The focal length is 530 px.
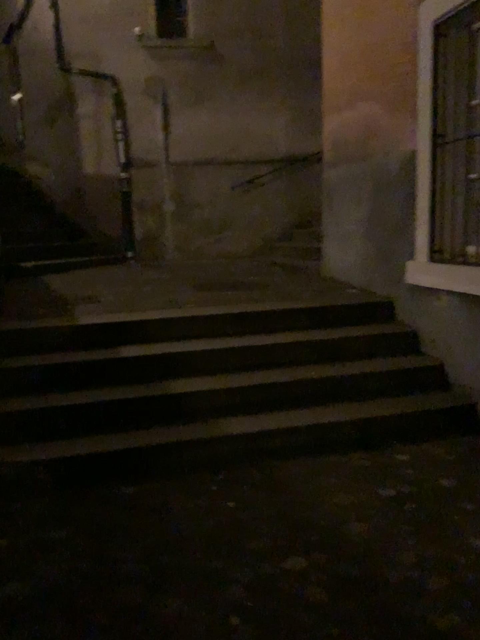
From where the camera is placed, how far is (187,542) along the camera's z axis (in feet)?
6.73

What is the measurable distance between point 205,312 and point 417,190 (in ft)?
5.27

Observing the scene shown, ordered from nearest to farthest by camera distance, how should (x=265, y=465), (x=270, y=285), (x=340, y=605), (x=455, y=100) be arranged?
1. (x=340, y=605)
2. (x=265, y=465)
3. (x=455, y=100)
4. (x=270, y=285)

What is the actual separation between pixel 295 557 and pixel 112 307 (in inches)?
98.1

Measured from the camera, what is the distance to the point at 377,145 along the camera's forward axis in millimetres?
3938

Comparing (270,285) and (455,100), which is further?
(270,285)

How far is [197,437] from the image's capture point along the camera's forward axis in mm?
2777

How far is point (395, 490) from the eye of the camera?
7.84ft

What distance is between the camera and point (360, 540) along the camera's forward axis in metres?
2.03

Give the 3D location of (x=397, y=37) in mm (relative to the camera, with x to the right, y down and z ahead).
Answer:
(1060, -1842, 3578)

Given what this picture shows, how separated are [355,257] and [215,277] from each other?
4.30 feet

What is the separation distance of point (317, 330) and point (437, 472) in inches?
50.9

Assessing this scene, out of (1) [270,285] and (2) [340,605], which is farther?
(1) [270,285]

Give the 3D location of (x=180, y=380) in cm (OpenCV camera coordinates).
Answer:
(-34, 39, 313)

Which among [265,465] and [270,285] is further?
[270,285]

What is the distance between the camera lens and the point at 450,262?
11.2 ft

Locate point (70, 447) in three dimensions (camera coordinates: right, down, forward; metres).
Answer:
(-0.83, 0.66, 2.63)

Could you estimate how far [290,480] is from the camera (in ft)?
8.25

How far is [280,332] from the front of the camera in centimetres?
356

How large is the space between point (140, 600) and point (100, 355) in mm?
1723

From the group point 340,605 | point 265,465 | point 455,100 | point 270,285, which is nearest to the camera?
point 340,605

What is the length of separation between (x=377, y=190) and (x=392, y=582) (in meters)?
2.86

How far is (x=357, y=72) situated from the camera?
4.16 meters
